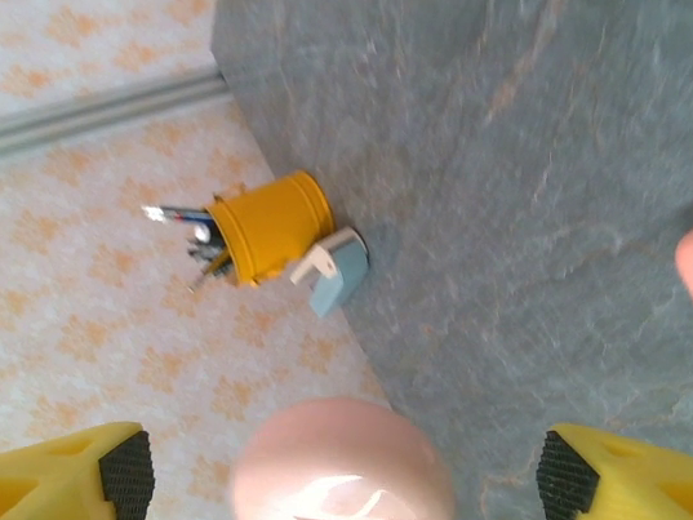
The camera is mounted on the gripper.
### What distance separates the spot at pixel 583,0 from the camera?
8.8 in

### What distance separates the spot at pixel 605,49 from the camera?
8.8 in

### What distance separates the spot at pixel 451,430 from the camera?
19.9 in

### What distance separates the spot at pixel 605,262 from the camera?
10.6 in

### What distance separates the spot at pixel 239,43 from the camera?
22.2 in

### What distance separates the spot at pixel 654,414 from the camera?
11.1 in

